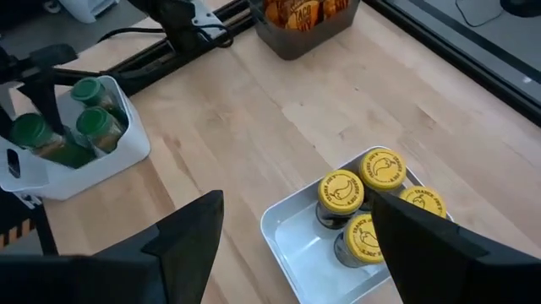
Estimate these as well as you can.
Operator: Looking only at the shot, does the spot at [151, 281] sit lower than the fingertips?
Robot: yes
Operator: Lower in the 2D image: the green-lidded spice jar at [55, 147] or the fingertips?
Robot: the fingertips
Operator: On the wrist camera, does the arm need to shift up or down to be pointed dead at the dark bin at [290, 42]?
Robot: up
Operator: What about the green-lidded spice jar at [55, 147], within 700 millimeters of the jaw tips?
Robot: yes
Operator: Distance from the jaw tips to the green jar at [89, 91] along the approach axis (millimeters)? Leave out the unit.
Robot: 309
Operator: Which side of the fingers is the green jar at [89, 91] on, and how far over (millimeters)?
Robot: 279 left
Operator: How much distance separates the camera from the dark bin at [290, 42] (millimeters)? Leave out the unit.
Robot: 495
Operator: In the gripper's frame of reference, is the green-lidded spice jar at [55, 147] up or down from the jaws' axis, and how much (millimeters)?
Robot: 64 down
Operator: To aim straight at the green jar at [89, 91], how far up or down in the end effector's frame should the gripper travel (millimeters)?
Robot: 2 up
